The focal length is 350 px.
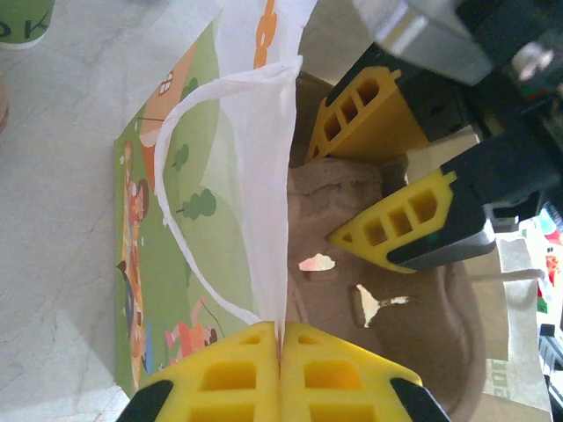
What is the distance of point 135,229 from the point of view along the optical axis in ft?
0.751

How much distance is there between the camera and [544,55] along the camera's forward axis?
0.069 metres

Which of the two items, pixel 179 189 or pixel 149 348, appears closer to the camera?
pixel 179 189

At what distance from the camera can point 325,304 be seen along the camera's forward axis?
0.172m

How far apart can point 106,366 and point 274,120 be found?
280 mm

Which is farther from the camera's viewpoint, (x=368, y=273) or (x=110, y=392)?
(x=110, y=392)

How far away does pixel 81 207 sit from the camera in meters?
0.290

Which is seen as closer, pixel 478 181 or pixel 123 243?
pixel 478 181

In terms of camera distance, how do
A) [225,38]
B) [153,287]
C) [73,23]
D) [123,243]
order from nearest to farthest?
[225,38] < [153,287] < [123,243] < [73,23]

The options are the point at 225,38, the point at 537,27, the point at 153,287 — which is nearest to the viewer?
the point at 537,27

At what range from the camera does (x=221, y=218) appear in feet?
0.418

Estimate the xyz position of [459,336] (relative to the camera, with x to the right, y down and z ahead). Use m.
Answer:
(0.086, 0.058, 0.160)

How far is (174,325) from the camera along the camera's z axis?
0.553 ft

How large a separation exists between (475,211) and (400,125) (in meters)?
0.059

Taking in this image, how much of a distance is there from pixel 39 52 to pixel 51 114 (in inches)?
2.17

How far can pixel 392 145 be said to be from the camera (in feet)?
0.538

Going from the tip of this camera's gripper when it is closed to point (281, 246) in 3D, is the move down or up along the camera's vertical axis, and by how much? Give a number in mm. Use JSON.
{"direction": "up", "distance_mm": 27}

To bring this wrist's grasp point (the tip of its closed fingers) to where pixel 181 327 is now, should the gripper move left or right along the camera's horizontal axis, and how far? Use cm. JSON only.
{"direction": "left", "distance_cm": 4.5}

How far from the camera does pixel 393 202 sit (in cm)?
13.0

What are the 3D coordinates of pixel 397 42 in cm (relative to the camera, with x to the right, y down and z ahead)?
(2.6, -3.6, 7.3)

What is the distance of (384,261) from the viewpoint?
132 mm

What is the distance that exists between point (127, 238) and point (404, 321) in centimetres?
19.7

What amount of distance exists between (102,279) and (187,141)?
0.645ft

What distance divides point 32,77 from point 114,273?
17.7 cm

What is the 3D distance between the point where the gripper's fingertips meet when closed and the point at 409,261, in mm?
60

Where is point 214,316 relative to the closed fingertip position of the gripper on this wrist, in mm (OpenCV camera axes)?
(-25, 5, 40)

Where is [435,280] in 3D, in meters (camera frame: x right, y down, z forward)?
(0.076, 0.033, 0.164)
